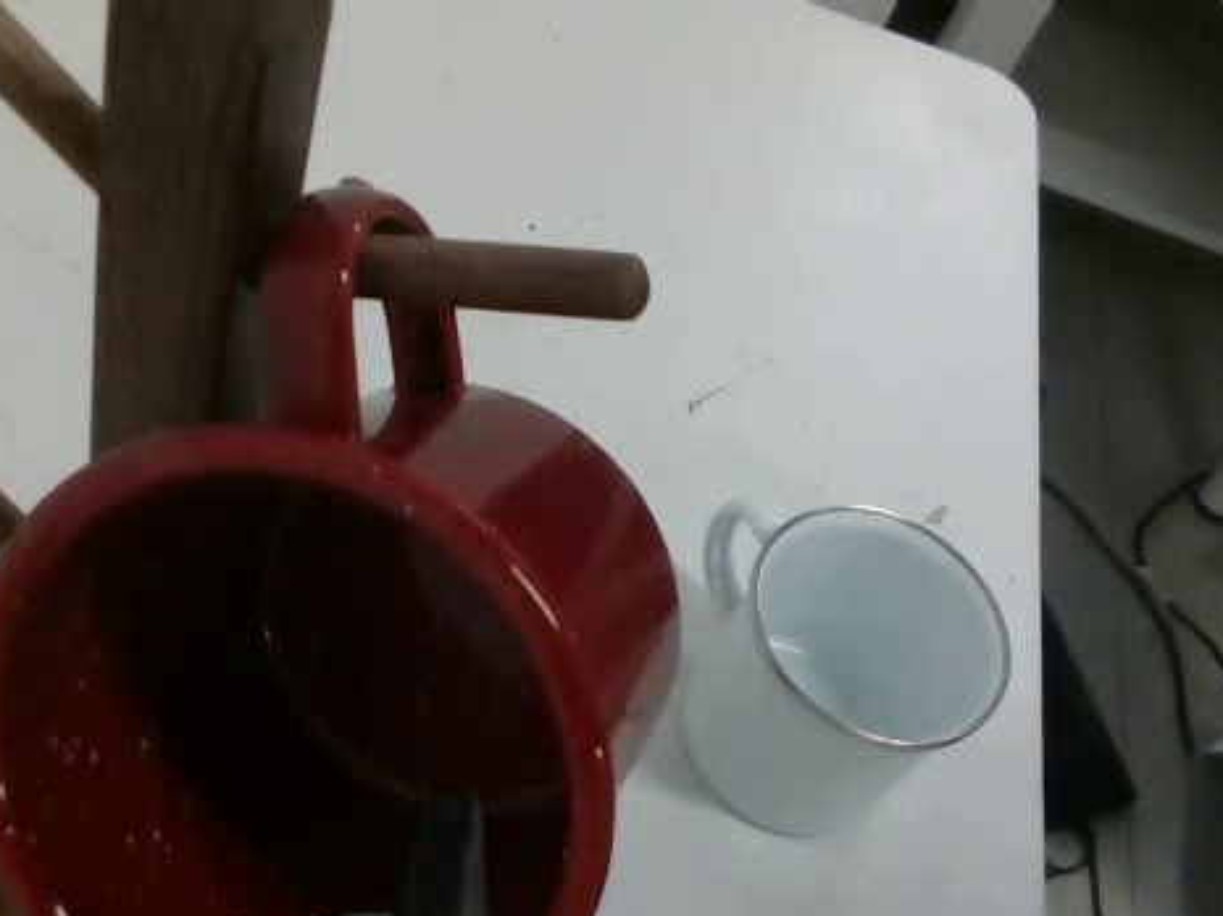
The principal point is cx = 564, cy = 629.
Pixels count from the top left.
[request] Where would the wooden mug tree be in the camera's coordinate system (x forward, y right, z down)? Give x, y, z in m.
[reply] (0.215, -0.050, -0.064)
